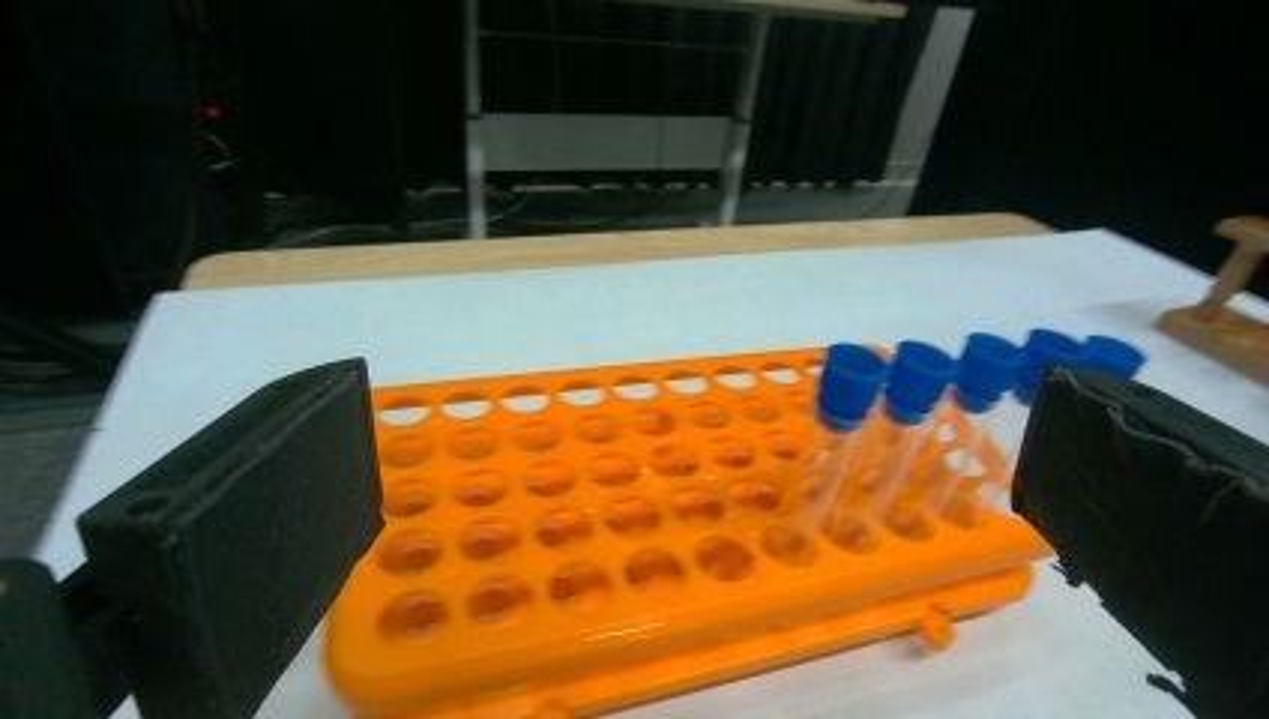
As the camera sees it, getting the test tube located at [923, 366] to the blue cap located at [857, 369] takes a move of 0.02 metres to the left, 0.00 metres down and 0.00 metres back.
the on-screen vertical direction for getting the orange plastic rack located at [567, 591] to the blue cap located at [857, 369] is up
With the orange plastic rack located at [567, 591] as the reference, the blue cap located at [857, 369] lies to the right in the picture.
